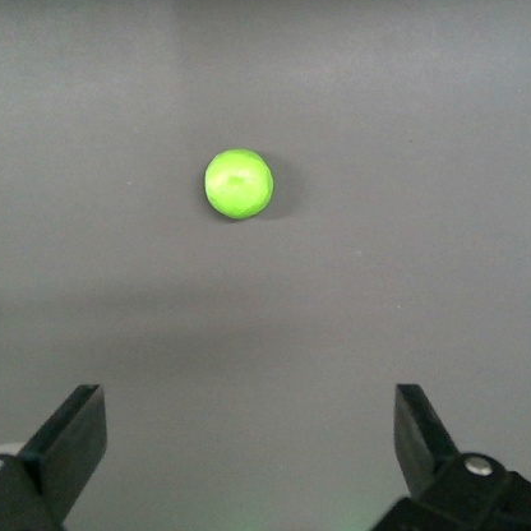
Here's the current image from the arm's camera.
For my lab report, what is the width of the apple? (Unit: inches) Number only.

3.0

